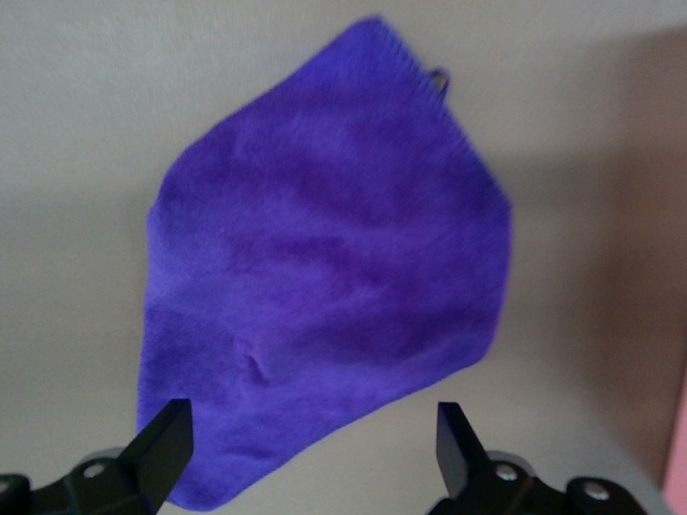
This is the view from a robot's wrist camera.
Question: Hey, which is nearer the camera, the cloth located at (323, 259) or the point at (280, 466)?
Answer: The cloth located at (323, 259)

Question: How much distance lies between the point at (280, 420) and the point at (5, 306), point to point (millimetres)?
Answer: 177 mm

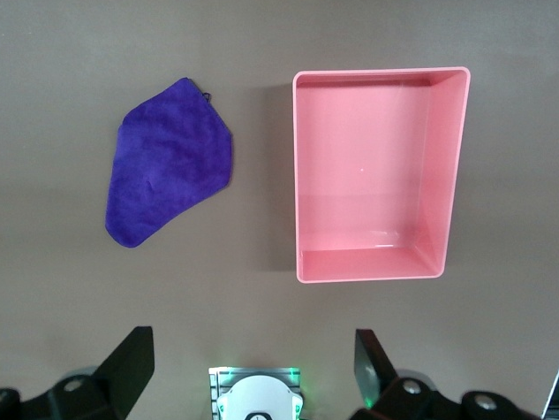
Question: Hey, which is nearer the camera, the pink bin located at (449, 174) or the point at (211, 237)?
Answer: The pink bin located at (449, 174)

Question: How much distance lies between the cloth located at (168, 174) and the pink bin located at (449, 174), point to point (millimetres)?
Answer: 453 mm

